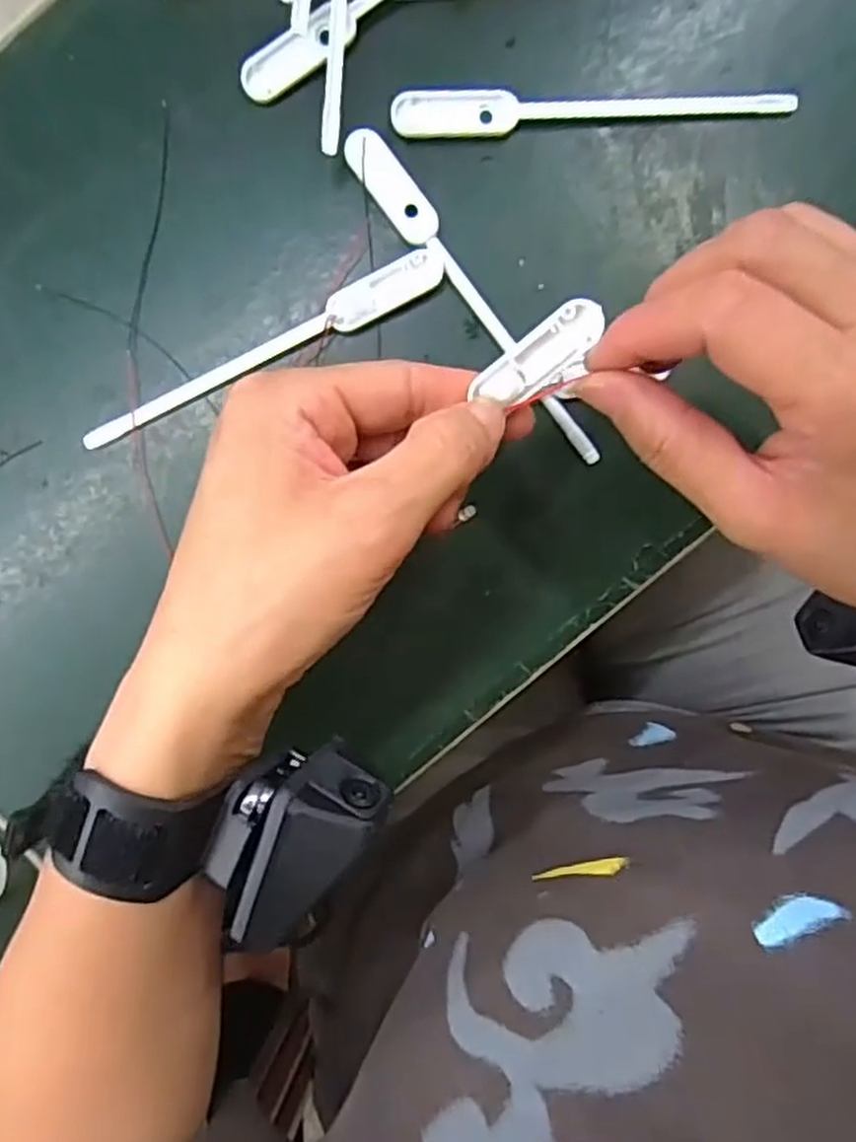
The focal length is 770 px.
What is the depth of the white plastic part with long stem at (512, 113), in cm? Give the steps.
Edge pixels: (390, 113), (793, 113)
Actual span ≈ 14.6 cm
Span in the image = 793 - 390 = 403 px
Distance from the camera = focal length * actual span / span in the image = 770 * 14.6 / 403 = 27.9 cm
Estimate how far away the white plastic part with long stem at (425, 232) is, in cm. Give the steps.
Edge pixels: (350, 134), (595, 463)
Actual span ≈ 15.1 cm
Span in the image = sqrt((595 - 350)^2 + (463 - 134)^2) = 410 px
Distance from the camera = focal length * actual span / span in the image = 770 * 15.1 / 410 = 28.4 cm
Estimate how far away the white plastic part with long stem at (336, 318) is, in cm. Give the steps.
Edge pixels: (85, 449), (440, 259)
Actual span ≈ 14.9 cm
Span in the image = sqrt((440 - 85)^2 + (449 - 259)^2) = 403 px
Distance from the camera = focal length * actual span / span in the image = 770 * 14.9 / 403 = 28.5 cm
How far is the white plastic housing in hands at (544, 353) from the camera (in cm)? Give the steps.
Edge pixels: (470, 401), (591, 300)
Actual span ≈ 4.6 cm
Span in the image = sqrt((591 - 470)^2 + (401 - 300)^2) = 158 px
Distance from the camera = focal length * actual span / span in the image = 770 * 4.6 / 158 = 22.4 cm
